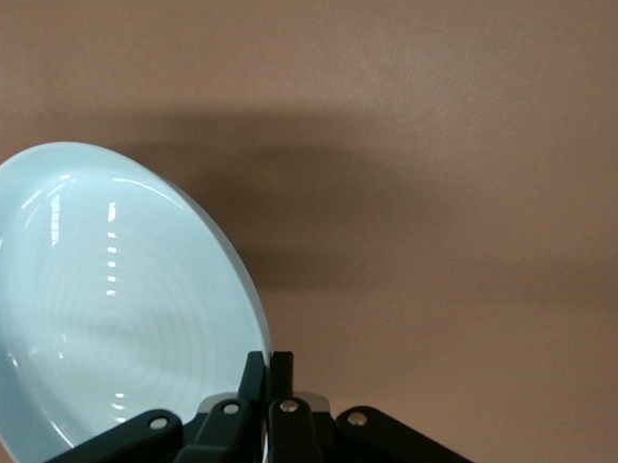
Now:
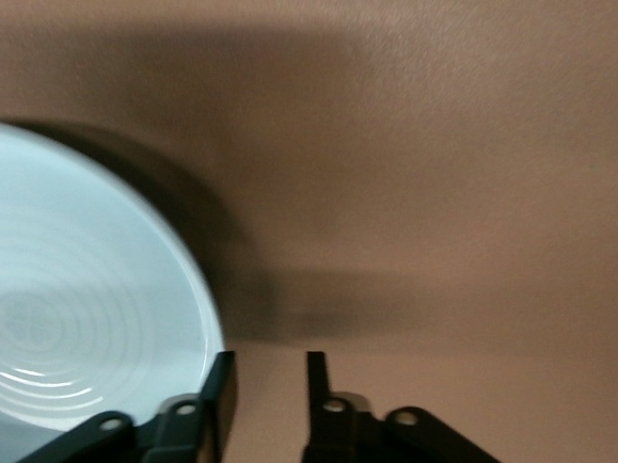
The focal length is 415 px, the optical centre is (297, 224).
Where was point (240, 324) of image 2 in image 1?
[325, 300]
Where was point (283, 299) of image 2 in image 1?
[352, 282]
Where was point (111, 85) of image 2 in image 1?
[255, 157]
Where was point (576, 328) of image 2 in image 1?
[545, 297]
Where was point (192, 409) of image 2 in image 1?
on the gripper
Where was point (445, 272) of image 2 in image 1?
[454, 261]
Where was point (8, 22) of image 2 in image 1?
[203, 128]
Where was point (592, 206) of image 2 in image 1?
[542, 215]
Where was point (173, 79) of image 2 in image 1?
[290, 152]
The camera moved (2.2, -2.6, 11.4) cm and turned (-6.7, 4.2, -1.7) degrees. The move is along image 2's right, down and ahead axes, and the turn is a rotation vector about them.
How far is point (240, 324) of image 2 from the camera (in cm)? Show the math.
In image 1: (325, 300)
Lens distortion: small
Without the rotation = (325, 300) rotated by (6.7, -4.2, 1.7) degrees = (293, 251)
Shift in y = 251 - 324 = -73 px
Pixels from centre = 251 - 224 = 27 px
Depth = (focal length · move down - pixels from centre · move ahead) / shift = (415 · (-2.6) - 27 · 11.4) / (-73) = (-1079 - 307.8) / (-73) = -1386.8 / (-73) = 19.0 cm
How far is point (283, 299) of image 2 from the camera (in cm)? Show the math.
In image 1: (352, 282)
Lens distortion: small
Without the rotation = (352, 282) rotated by (6.7, -4.2, 1.7) degrees = (320, 234)
Shift in y = 234 - 299 = -65 px
Pixels from centre = 234 - 224 = 10 px
Depth = (focal length · move down - pixels from centre · move ahead) / shift = (415 · (-2.6) - 10 · 11.4) / (-65) = (-1079 - 114) / (-65) = -1193 / (-65) = 18.4 cm
